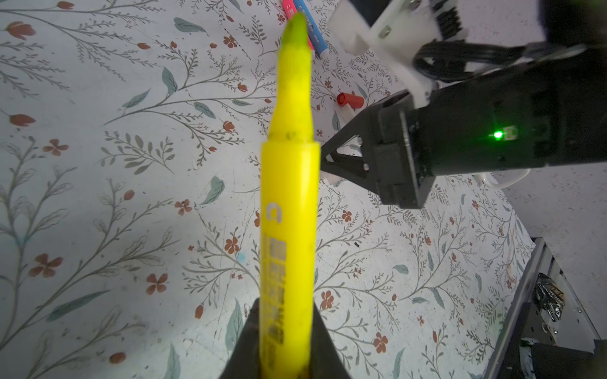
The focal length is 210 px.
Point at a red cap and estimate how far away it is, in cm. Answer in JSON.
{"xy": [351, 99], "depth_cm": 30.1}
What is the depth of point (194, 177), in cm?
18.7
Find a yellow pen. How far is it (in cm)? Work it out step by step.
Location: (289, 150)
Opposite edges: (261, 195), (317, 197)
Size in the image = √((317 - 261)² + (197 - 195)²) = 56 px
True size ≈ 1.4 cm
Distance = focal length · true size / size in the image = 210 · 1.4 / 56 = 5.2 cm
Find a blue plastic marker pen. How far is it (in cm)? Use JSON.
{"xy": [321, 49], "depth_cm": 31.3}
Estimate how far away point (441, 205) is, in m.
0.34
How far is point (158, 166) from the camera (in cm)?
17.7
